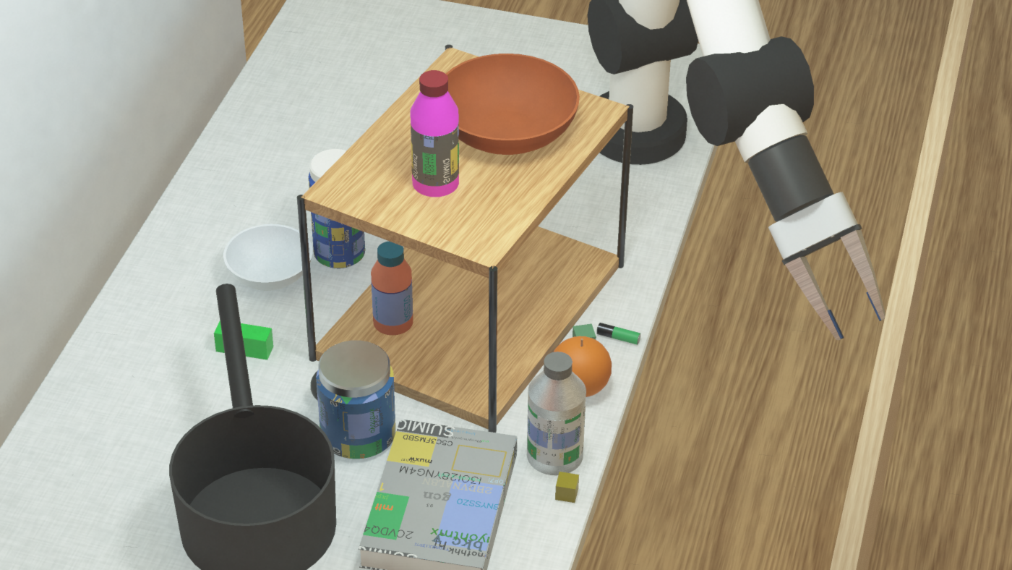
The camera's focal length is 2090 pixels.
Which is the closer of the two, the book at (439, 499) or the surface at (170, 119)?
The book at (439, 499)
Depth order question: does the surface at (903, 410) come after the bottle at (434, 137) going away from the camera? (yes/no)
Yes
What distance is the jar at (356, 398) from the camera at?
~2.22 meters
What's the straight distance from the jar at (356, 398) over to the book at (439, 499)?
~0.14 meters
Estimate depth: the surface at (475, 19).
~2.91 meters
